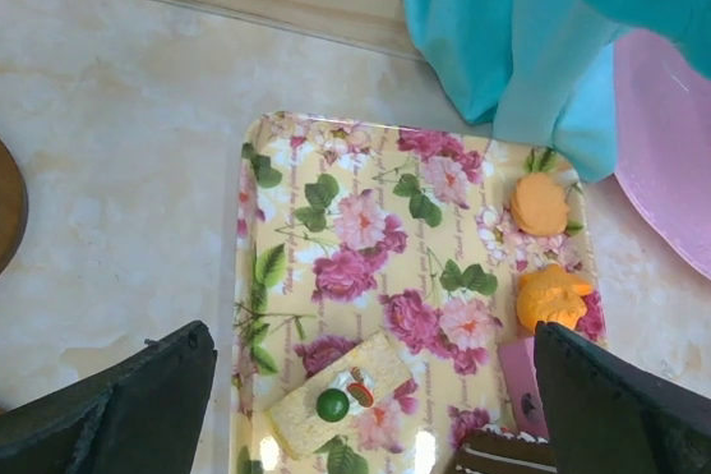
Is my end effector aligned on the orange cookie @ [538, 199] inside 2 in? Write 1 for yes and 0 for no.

0

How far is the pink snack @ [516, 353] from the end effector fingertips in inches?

Approx. 6.7 in.

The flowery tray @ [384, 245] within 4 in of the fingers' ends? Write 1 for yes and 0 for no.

0

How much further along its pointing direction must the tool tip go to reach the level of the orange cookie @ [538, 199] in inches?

Approx. 6.5 in.

